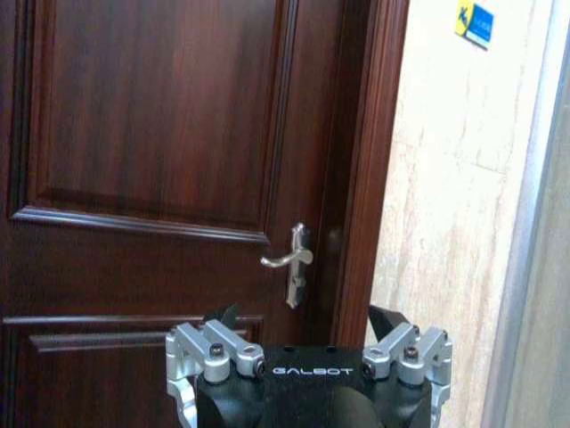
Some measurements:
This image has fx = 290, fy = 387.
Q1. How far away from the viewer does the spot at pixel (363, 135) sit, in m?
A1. About 0.589 m from the camera.

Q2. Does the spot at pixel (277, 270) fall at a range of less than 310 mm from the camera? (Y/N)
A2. N.

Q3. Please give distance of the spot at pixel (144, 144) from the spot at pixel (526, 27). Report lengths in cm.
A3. I get 96.1 cm.

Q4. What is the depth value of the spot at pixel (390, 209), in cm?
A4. Close to 64.0 cm.

